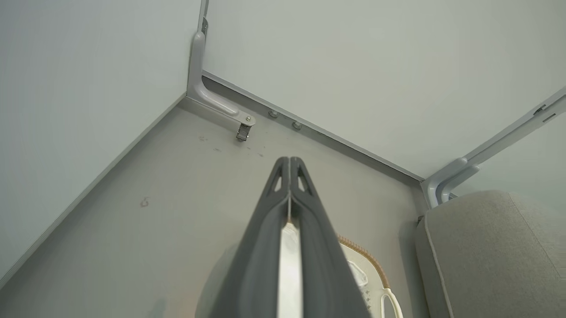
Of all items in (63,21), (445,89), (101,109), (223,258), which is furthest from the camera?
(445,89)

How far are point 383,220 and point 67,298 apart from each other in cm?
79.9

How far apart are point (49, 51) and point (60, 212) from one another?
25.4cm

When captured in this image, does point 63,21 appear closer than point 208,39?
Yes

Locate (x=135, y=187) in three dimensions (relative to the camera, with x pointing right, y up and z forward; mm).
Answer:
(-327, -82, 471)

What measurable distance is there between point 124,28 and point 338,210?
65.1 centimetres

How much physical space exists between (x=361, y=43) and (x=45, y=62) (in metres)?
0.602

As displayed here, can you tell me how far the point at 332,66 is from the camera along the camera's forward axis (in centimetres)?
61.5

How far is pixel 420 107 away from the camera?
0.654 meters

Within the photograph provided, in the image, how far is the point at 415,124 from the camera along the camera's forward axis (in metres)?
0.697

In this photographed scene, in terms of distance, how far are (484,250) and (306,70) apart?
0.621 metres

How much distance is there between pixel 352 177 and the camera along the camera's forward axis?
792 mm

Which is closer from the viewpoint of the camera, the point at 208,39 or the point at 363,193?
the point at 208,39

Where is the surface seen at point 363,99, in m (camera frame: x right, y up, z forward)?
(0.249, 0.161, 0.667)

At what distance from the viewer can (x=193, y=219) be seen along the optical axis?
0.481 m

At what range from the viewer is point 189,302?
1.267ft

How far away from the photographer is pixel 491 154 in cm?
72.2

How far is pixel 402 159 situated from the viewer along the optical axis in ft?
2.643

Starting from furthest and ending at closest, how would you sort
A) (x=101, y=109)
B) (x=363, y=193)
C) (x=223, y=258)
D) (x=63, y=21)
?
(x=363, y=193)
(x=223, y=258)
(x=101, y=109)
(x=63, y=21)

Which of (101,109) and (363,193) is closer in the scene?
(101,109)

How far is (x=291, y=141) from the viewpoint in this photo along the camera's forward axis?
780mm

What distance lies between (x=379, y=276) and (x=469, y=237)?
0.270m

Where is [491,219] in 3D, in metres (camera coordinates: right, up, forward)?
(0.481, -0.159, 0.478)
